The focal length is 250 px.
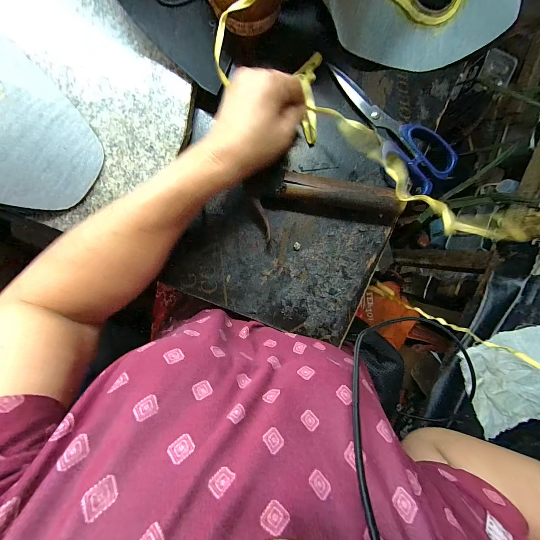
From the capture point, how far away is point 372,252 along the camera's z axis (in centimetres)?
31.0

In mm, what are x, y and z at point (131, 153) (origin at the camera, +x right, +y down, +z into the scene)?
(-147, -123, 269)

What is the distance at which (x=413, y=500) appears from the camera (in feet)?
0.523

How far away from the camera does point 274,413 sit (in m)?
0.187

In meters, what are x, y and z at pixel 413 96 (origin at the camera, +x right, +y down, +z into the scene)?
(0.174, -0.210, 0.308)

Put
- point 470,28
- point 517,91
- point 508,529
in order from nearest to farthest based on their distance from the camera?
point 508,529, point 470,28, point 517,91

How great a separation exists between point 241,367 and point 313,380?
63 millimetres

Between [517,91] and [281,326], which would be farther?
[517,91]

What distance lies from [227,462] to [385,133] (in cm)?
35.3

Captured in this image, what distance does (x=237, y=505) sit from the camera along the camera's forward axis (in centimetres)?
12.9

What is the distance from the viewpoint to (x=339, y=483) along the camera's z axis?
161 mm

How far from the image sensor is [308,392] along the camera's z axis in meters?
0.208

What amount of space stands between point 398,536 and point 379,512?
1.2cm

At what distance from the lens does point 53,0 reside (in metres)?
0.257

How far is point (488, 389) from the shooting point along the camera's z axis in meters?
0.435

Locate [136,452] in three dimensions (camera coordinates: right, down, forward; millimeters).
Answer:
(-75, 102, 143)

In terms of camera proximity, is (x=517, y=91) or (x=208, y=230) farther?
(x=517, y=91)

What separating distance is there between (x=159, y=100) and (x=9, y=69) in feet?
0.413

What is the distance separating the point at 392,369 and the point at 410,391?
1.735 ft

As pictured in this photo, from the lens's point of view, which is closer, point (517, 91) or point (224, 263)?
point (224, 263)

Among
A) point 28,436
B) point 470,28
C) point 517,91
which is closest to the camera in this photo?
point 28,436

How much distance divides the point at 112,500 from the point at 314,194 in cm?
28.0

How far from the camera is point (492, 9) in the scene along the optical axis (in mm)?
298
